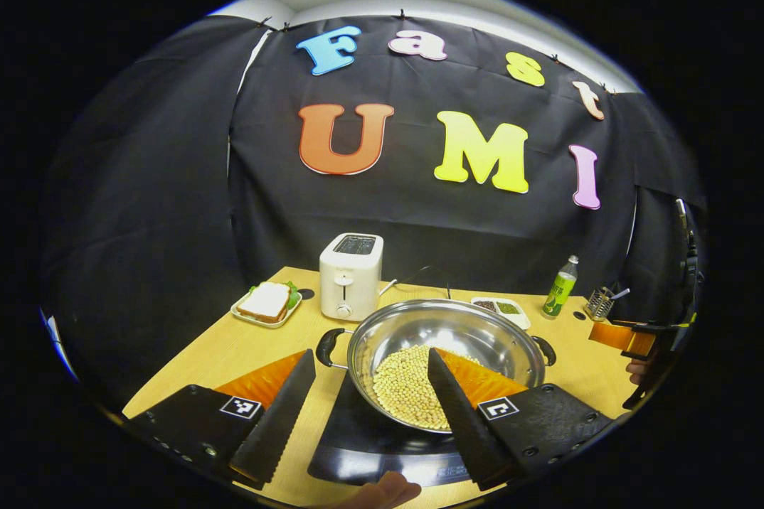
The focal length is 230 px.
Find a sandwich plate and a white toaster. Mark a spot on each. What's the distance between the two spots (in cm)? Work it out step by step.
Sandwich plate: at (270, 325), depth ≈ 38.9 cm
White toaster: at (353, 254), depth ≈ 44.3 cm
Offset across the image ≈ 22.3 cm
Depth offset = 44.3 − 38.9 = 5.4 cm
Straight-line distance = √(offset across the image² + depth offset²) = √(22.3² + 5.4²) = 22.9 cm
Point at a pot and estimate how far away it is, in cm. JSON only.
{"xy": [451, 325], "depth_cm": 35.7}
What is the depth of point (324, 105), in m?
0.550
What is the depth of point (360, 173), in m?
0.629
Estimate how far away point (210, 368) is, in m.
0.255
